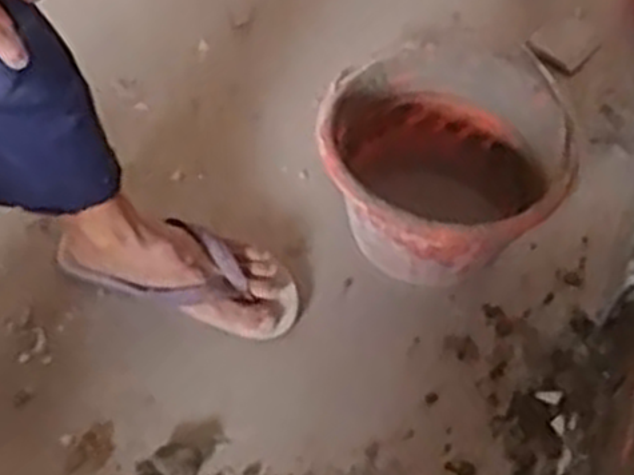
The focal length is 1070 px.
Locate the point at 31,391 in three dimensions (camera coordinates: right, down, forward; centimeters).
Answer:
(-27.5, 14.8, 102.6)

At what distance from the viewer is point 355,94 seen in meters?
1.154

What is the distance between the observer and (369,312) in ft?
3.615

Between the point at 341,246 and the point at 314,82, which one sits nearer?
the point at 341,246

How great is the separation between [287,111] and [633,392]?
0.501m

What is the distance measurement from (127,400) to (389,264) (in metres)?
0.298

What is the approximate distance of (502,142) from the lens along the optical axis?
1135 millimetres

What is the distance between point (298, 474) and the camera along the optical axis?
0.989 meters

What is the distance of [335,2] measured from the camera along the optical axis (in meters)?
1.409

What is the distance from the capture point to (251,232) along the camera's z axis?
1130mm

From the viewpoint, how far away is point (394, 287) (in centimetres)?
111.6

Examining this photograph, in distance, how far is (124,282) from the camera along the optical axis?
1.070 metres

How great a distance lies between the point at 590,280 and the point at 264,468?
0.399m

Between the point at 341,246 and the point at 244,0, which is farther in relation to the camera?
the point at 244,0

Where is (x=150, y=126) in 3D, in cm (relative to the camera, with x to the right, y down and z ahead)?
(-19.4, -12.9, 122.9)

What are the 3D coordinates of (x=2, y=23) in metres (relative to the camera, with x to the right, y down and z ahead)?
(-0.202, -0.137, 0.670)

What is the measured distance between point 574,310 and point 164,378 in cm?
41.9

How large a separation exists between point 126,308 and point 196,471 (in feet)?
0.608

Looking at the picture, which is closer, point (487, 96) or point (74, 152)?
point (74, 152)

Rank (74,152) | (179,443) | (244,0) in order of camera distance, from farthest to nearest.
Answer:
(244,0) → (179,443) → (74,152)

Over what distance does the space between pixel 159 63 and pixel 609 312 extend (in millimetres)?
591

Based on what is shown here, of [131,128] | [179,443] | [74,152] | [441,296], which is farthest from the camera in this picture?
[131,128]

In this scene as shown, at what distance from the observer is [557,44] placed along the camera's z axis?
1356mm
